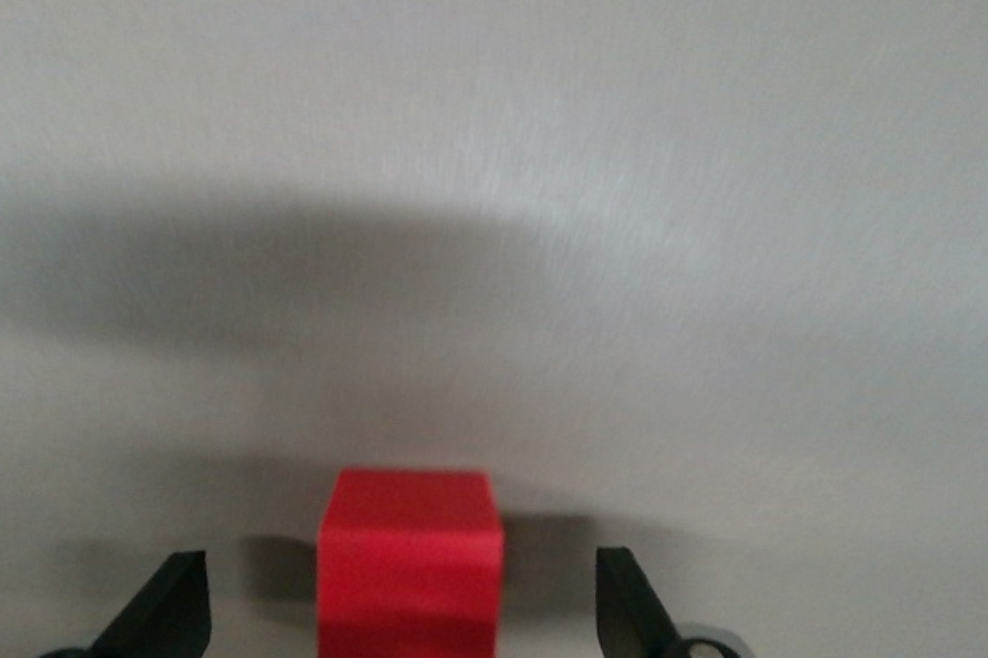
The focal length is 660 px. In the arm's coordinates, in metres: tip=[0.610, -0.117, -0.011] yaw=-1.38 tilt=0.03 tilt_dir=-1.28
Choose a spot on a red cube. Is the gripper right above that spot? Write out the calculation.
Red cube: at (410, 549)
Going straight down, the gripper lands at: (402, 561)
Error right in the picture ≈ 0.003 m
Error up in the picture ≈ 0.021 m
Picture right, in the arm's axes = (cos(yaw), sin(yaw)) = (cos(-1.38), sin(-1.38)) = (0.190, -0.982)
Picture up, in the arm's axes = (-sin(yaw), cos(yaw)) = (0.982, 0.190)
Move = error right × picture right + error up × picture up = 0.003 × (0.190, -0.982) + 0.021 × (0.982, 0.190) = (0.021, 0.001) m
Target = tip + move = (0.610, -0.117) + (0.021, 0.001) = (0.631, -0.116) m
Distance to move = √(0.021² + 0.001²) = 0.021 m
Lined up (within 0.02 m)? 0.021 ≥ 0.02, so no
